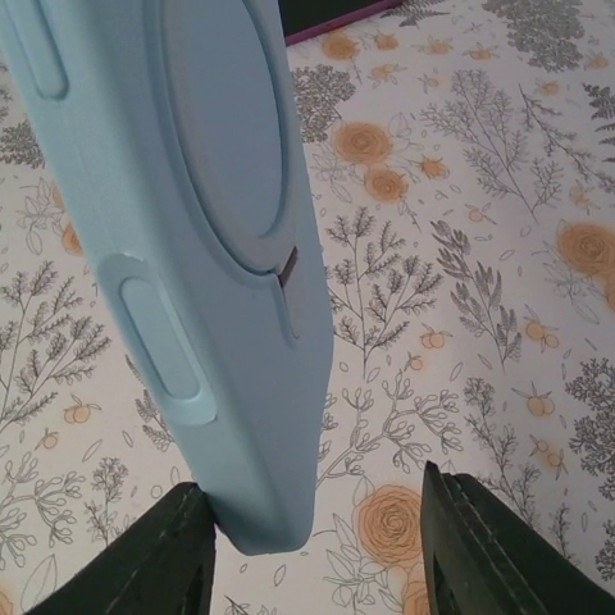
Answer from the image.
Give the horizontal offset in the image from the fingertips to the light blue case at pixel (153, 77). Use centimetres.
left: 2.1 centimetres
